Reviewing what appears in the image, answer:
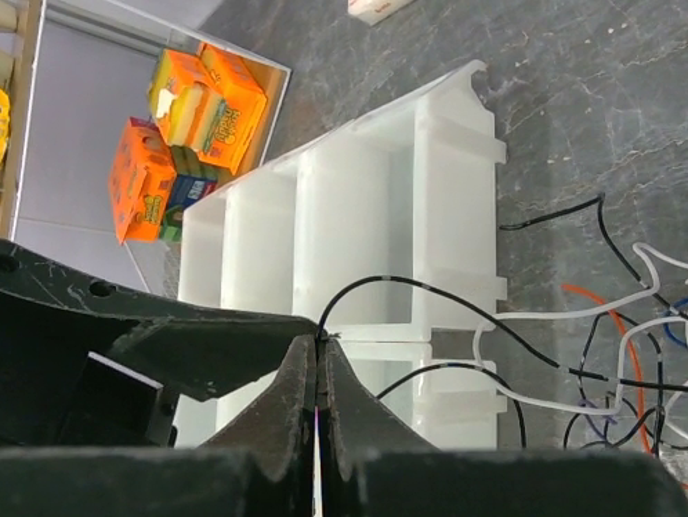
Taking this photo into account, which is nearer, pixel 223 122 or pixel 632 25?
pixel 632 25

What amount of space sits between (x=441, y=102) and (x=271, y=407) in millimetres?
266

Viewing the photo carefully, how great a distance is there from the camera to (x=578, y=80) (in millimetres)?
327

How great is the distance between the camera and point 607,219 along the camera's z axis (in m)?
0.302

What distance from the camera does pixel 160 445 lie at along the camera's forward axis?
0.700 ft

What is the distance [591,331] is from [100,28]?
2.922ft

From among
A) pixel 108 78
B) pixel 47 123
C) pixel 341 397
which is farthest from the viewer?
pixel 108 78

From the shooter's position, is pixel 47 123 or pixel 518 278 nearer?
pixel 518 278

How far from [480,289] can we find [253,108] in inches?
15.11

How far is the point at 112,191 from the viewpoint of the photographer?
69.1 cm

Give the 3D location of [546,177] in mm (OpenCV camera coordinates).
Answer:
(123, -49, 336)

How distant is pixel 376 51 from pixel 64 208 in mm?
588

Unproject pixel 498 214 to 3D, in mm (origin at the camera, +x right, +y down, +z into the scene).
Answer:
(101, -28, 361)

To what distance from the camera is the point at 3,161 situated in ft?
1.706

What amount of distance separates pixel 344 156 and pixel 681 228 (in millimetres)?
225

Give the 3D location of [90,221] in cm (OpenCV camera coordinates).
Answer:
(-40.4, -5.8, 84.7)

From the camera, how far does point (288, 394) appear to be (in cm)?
10.0

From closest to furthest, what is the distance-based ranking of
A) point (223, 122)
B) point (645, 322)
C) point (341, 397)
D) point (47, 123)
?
point (341, 397)
point (645, 322)
point (223, 122)
point (47, 123)

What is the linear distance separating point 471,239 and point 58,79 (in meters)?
0.779

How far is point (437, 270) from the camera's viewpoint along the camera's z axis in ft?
0.996

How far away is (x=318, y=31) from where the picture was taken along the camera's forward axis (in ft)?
1.847

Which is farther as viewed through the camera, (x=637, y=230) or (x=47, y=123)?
(x=47, y=123)

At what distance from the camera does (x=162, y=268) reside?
32.50 inches
